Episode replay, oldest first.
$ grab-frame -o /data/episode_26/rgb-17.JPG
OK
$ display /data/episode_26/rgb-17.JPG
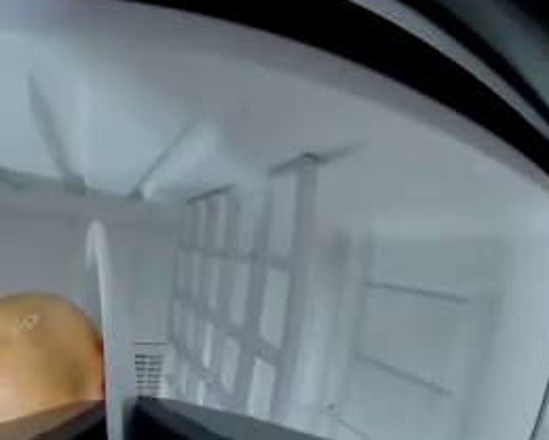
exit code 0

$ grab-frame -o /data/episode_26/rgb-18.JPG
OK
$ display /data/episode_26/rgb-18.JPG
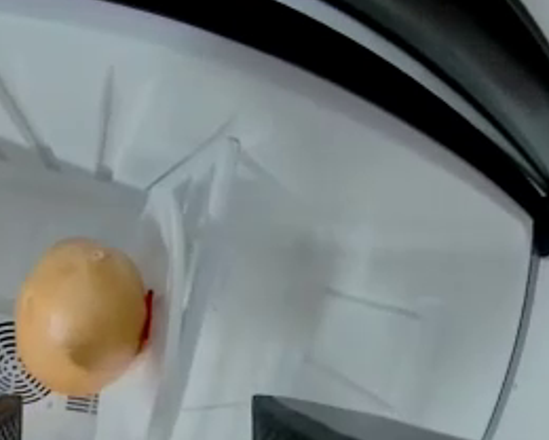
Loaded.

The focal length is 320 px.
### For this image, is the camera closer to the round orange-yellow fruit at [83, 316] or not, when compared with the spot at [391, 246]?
yes

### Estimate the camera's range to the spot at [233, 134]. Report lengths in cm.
11.6 cm

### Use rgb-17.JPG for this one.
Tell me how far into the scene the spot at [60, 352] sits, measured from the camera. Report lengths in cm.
8.7 cm

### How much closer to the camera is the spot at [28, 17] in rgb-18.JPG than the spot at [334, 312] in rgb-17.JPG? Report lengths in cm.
25.2 cm

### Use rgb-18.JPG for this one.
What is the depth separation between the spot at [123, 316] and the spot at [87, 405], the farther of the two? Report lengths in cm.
11.6 cm

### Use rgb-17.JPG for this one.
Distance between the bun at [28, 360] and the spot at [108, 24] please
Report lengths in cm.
10.7 cm

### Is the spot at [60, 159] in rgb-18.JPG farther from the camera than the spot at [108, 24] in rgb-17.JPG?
yes

